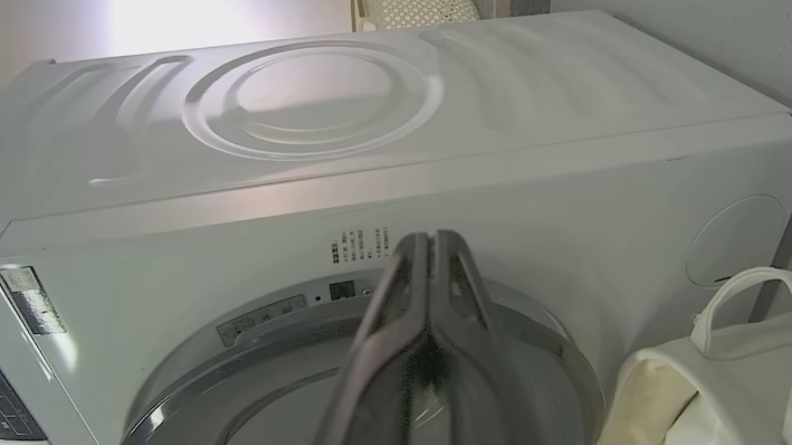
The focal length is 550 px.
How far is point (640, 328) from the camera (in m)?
0.581
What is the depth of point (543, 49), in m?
0.712
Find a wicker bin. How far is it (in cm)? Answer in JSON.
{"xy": [407, 8], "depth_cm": 98.7}
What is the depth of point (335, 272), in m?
0.461
